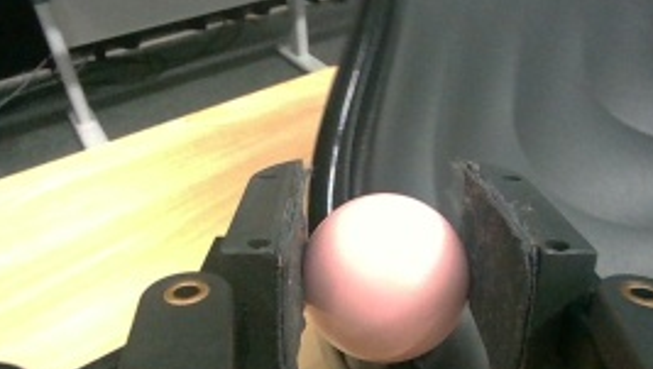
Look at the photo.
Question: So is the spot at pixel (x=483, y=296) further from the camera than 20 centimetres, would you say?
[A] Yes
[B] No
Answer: B

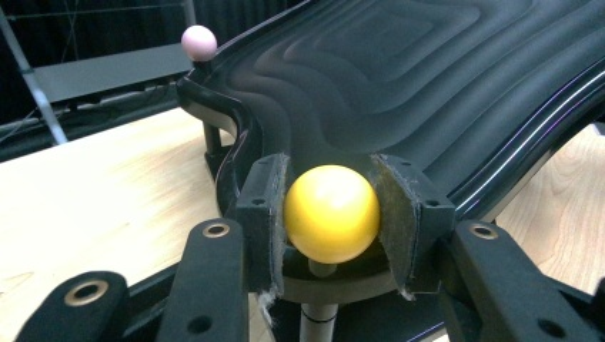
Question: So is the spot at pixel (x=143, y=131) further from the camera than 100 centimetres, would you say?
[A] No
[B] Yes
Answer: A

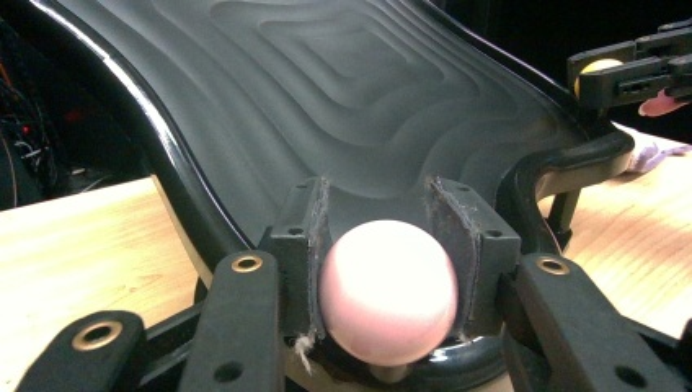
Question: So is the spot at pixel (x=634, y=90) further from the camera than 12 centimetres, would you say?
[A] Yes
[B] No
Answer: A

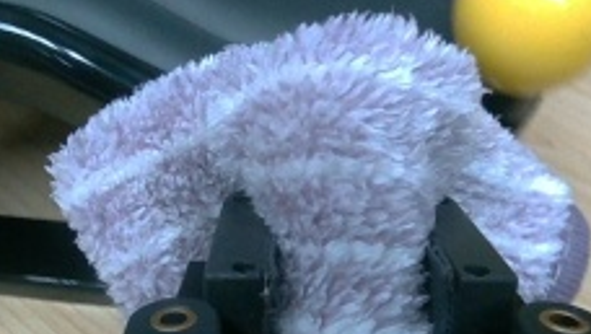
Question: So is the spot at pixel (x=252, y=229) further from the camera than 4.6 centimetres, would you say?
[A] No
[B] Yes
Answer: B

